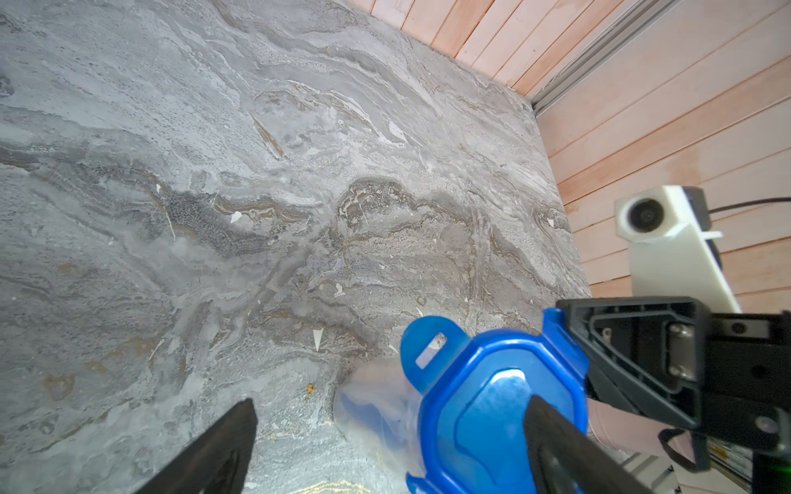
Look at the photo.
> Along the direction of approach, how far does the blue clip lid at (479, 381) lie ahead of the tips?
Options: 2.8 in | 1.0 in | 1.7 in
1.0 in
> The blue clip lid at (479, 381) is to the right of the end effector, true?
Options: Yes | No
Yes
